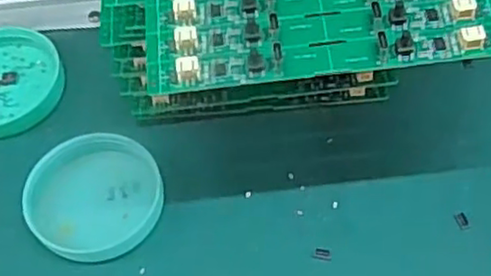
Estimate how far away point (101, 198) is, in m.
0.316
